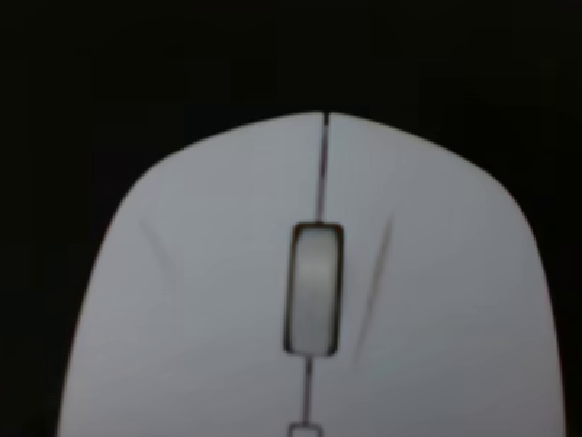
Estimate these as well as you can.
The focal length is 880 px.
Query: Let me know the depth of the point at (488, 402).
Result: That's 11.4 centimeters.
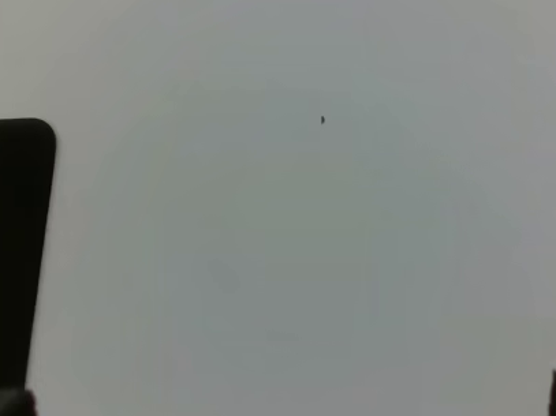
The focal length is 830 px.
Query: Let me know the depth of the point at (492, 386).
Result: That's 38.0 centimeters.
